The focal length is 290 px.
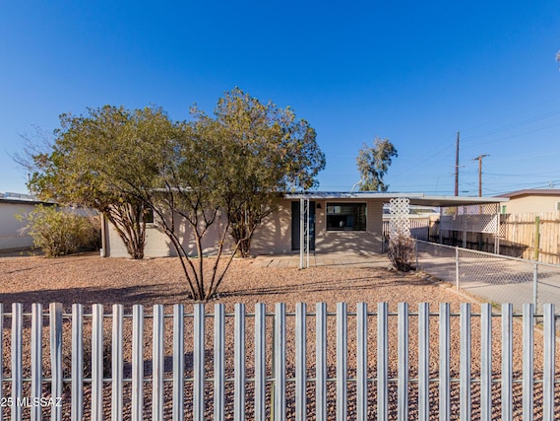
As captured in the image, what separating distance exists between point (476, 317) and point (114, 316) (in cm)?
467

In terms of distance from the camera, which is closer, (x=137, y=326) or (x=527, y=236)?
(x=137, y=326)

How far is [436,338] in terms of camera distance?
3478 millimetres

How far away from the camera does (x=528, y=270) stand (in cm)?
777

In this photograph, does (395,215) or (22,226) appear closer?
(395,215)

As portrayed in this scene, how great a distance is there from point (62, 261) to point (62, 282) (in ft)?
12.0

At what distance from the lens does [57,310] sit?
2.10 meters

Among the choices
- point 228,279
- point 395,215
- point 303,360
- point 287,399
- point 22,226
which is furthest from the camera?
point 22,226

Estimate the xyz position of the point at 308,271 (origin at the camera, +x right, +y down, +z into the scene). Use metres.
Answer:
(0.80, 1.66, 7.76)

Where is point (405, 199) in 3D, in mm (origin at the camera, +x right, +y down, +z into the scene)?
(3865, -336, 8552)

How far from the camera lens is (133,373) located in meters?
2.02

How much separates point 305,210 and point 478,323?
285 inches

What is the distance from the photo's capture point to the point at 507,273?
7169mm

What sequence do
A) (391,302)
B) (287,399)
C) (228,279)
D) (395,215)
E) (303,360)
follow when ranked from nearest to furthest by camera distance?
1. (303,360)
2. (287,399)
3. (391,302)
4. (228,279)
5. (395,215)

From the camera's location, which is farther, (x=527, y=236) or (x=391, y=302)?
(x=527, y=236)

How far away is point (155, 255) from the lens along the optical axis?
36.4 ft

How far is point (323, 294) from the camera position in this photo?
5.51 m

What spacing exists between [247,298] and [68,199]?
24.5ft

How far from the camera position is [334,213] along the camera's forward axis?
11071mm

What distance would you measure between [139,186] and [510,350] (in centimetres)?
492

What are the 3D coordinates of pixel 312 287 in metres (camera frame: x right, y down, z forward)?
(0.71, 1.63, 6.06)

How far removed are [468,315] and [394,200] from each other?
726cm

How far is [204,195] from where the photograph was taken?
15.6 feet
